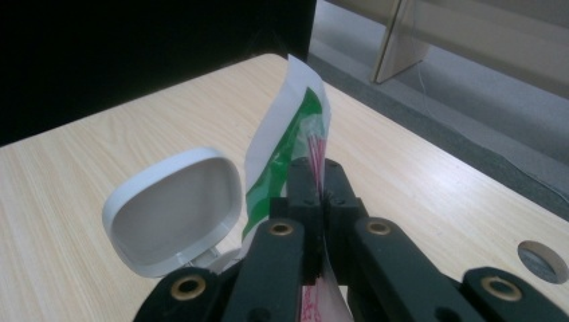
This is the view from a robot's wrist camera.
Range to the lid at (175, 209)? 16.1 cm
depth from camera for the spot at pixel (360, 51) 214.2 cm
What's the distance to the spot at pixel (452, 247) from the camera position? 32.4 cm
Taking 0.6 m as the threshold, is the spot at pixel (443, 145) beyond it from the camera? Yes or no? yes
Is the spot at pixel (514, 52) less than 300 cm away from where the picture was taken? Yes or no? yes
